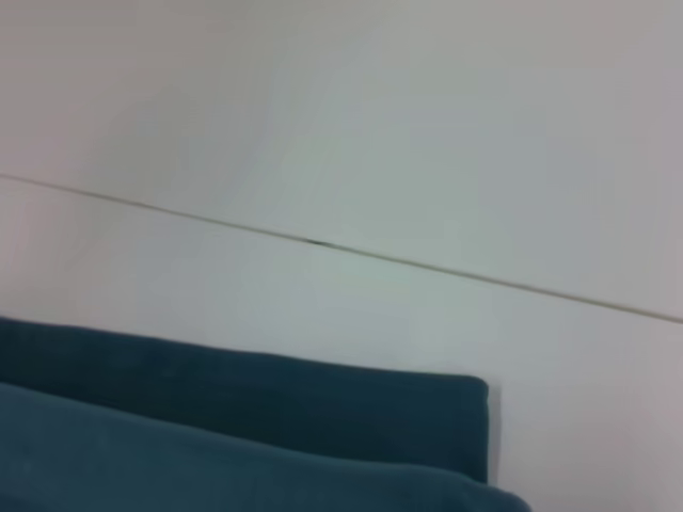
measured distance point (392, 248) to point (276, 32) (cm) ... 21.6
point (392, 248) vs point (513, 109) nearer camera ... point (392, 248)
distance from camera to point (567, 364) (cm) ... 30.9
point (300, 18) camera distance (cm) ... 48.7
